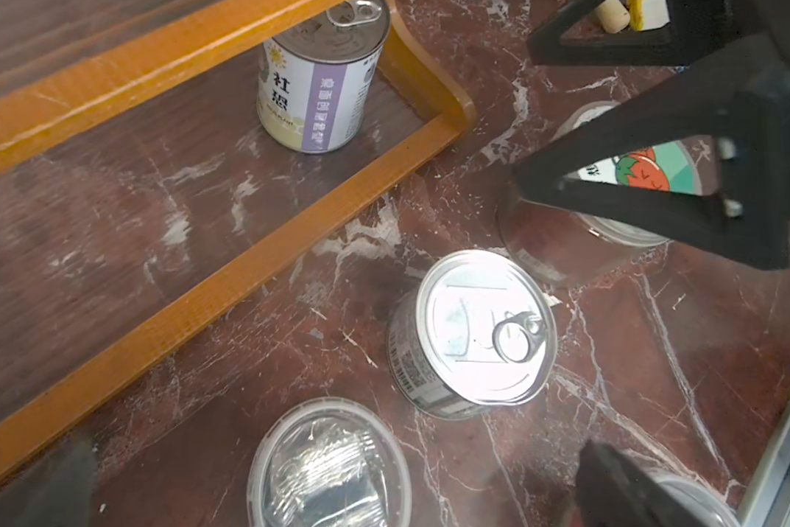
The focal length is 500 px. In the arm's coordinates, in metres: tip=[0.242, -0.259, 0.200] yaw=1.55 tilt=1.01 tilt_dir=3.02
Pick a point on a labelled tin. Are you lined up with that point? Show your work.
Labelled tin: at (473, 335)
Spot straight below the gripper: (280, 487)
Error right in the picture ≈ 0.095 m
Error up in the picture ≈ 0.064 m
Picture right, in the arm's axes = (cos(yaw), sin(yaw)) = (cos(1.55), sin(1.55)) = (0.021, 1.000)
Picture up, in the arm's axes = (-sin(yaw), cos(yaw)) = (-1.000, 0.021)
Move = error right × picture right + error up × picture up = 0.095 × (0.021, 1.000) + 0.064 × (-1.000, 0.021) = (-0.062, 0.096) m
Goal = tip + move = (0.242, -0.259) + (-0.062, 0.096) = (0.180, -0.163) m
Length of the move = √((-0.062)² + 0.096²) = 0.114 m
Lined up (within 0.02 m)? 0.114 ≥ 0.02, so no
